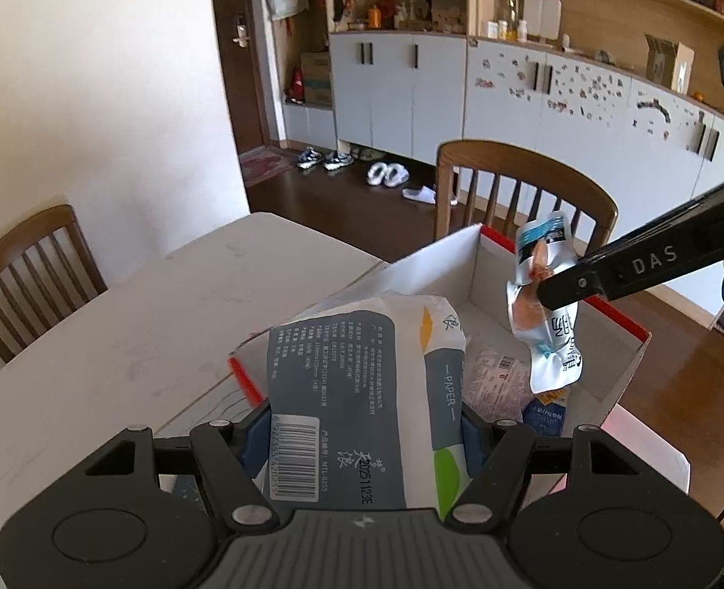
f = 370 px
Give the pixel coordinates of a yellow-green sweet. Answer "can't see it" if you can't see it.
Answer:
can't see it
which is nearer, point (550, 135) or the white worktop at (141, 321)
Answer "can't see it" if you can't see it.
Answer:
white worktop at (141, 321)
